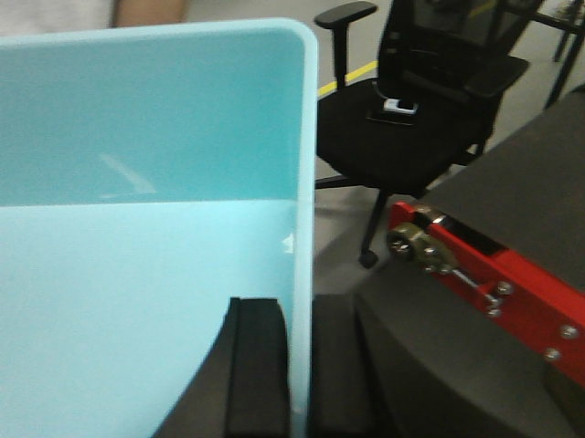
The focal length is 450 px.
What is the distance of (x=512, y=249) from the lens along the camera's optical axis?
600mm

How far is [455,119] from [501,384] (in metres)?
0.795

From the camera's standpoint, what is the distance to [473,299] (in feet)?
2.041

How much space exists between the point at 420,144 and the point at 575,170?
676mm

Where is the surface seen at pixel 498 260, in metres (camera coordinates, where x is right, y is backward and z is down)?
(0.269, -0.589, 0.074)

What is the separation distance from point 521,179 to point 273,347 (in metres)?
0.724

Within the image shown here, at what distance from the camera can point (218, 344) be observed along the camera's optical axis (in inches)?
3.58

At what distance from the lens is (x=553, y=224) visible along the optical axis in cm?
63.6

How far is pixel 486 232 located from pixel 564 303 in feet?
0.431

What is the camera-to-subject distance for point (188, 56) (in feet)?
0.640

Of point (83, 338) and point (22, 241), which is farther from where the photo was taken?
point (22, 241)

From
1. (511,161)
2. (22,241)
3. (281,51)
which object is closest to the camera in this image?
(281,51)

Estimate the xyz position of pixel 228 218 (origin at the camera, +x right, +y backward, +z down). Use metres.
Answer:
(-0.035, -0.260, 0.009)

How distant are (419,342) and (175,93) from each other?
135.9 cm

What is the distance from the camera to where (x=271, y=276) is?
237 millimetres

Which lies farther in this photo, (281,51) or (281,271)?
(281,271)

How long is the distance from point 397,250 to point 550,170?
0.285m

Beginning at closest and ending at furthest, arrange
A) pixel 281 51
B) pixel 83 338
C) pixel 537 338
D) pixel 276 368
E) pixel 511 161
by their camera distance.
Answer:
pixel 276 368 → pixel 281 51 → pixel 83 338 → pixel 537 338 → pixel 511 161

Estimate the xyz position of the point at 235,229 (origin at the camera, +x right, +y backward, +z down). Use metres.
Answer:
(-0.031, -0.256, 0.015)

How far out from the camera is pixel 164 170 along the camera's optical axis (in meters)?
0.246

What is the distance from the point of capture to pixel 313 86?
184 mm

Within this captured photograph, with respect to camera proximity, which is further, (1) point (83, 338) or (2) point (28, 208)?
(2) point (28, 208)

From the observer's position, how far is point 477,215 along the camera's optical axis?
0.651 meters
